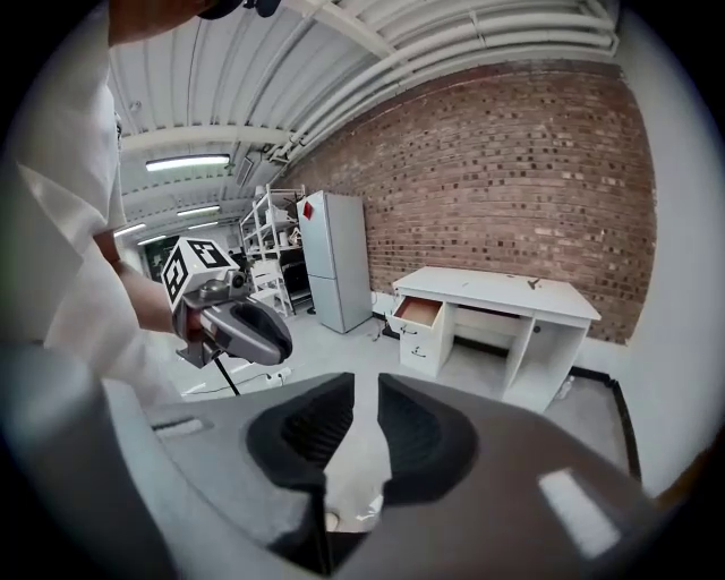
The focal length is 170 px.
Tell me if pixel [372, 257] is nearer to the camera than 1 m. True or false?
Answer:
false
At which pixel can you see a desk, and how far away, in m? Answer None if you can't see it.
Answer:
[499, 283], 0.95 m
